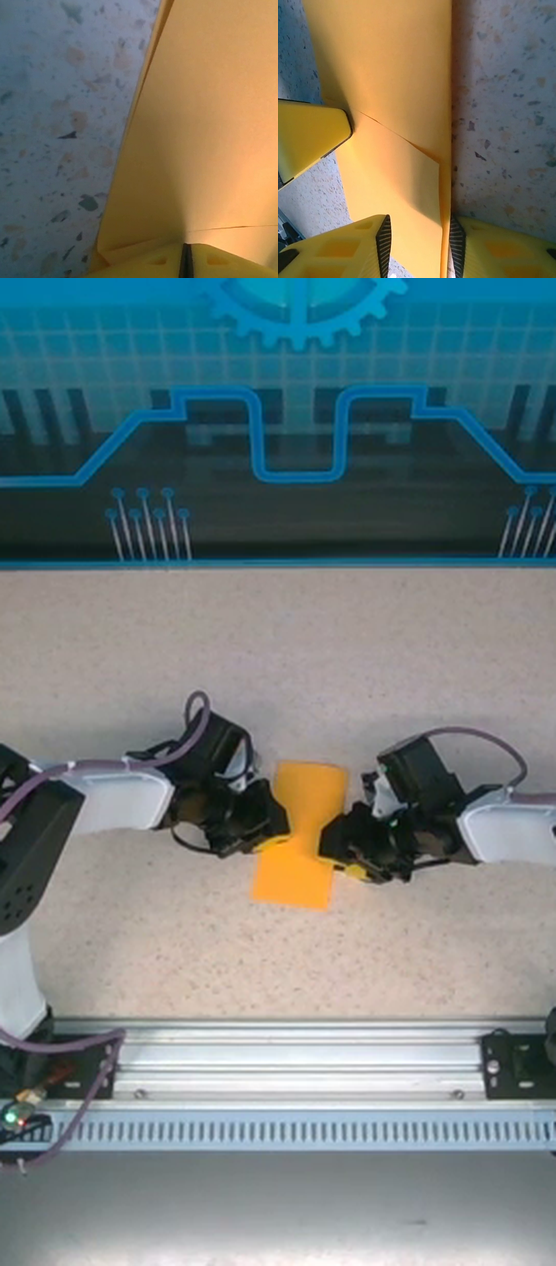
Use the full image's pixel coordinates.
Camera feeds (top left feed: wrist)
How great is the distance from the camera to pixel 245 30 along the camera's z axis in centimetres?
6.9

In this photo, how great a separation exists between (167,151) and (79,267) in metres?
0.03

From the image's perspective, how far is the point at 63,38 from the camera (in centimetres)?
5.2

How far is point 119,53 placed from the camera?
5.8 cm

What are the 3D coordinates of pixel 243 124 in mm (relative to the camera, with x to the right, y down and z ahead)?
(28, -4, 81)

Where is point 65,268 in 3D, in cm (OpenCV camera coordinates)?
(-1.6, 2.8, 7.1)

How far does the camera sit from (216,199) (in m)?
0.09

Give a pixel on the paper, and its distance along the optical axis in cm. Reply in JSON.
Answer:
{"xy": [246, 111], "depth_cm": 8.0}

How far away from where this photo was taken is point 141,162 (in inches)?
2.75

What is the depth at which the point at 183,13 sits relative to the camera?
6.0cm

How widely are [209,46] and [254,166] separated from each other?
0.04 meters

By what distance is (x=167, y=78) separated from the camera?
64 mm

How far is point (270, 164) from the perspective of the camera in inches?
3.81

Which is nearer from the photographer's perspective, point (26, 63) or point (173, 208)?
point (26, 63)

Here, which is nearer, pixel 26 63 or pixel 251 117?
pixel 26 63
